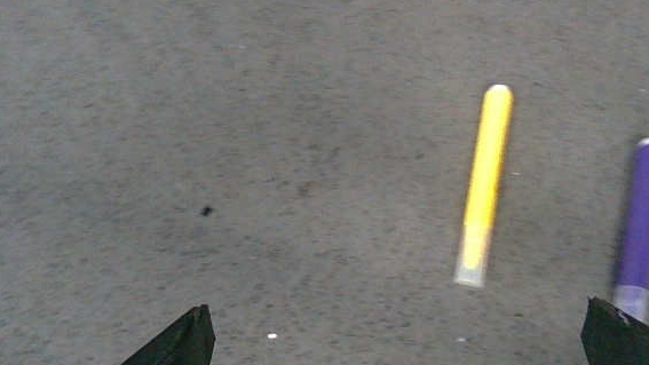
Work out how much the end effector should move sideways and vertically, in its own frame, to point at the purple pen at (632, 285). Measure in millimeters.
Right 146 mm, then down 83 mm
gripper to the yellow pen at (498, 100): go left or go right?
Right
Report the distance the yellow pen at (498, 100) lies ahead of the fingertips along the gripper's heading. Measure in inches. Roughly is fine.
Around 7 in
